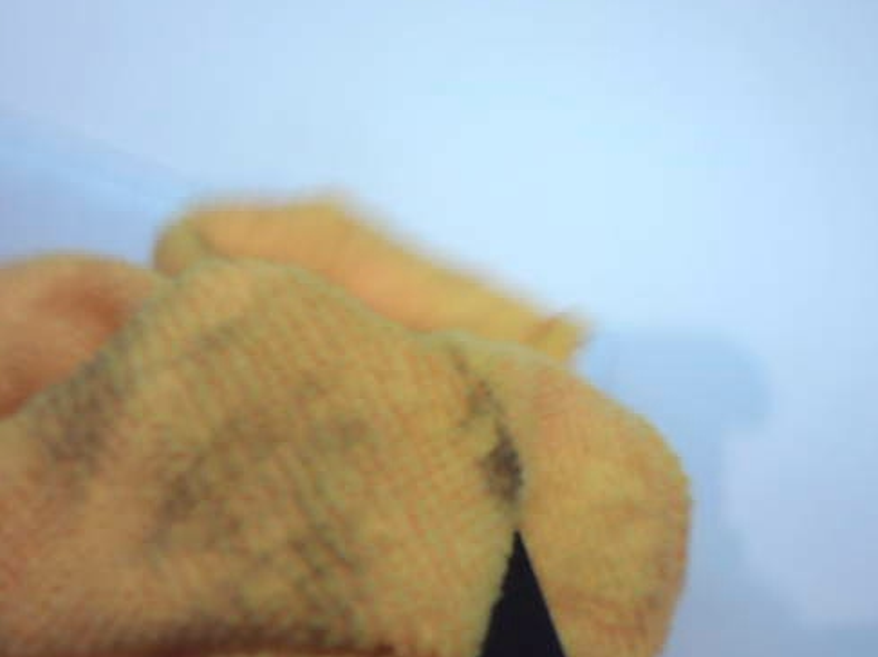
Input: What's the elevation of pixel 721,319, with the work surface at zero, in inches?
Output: 0.0 inches
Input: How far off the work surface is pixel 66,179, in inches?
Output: 0.6 inches
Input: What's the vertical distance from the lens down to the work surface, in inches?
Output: 9.5 inches
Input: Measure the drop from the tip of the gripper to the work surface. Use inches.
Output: 5.5 inches
